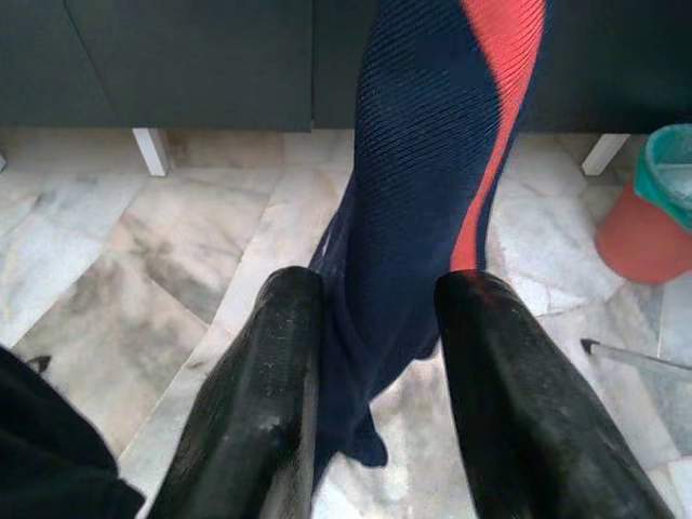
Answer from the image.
- camera depth of the navy cloth at pixel (421, 162): 7 centimeters
- camera range to the spot at (673, 478): 74 centimeters
- camera range to the spot at (477, 191): 8 centimeters
- which farther the spot at (202, 404) vs the spot at (402, 408): the spot at (402, 408)
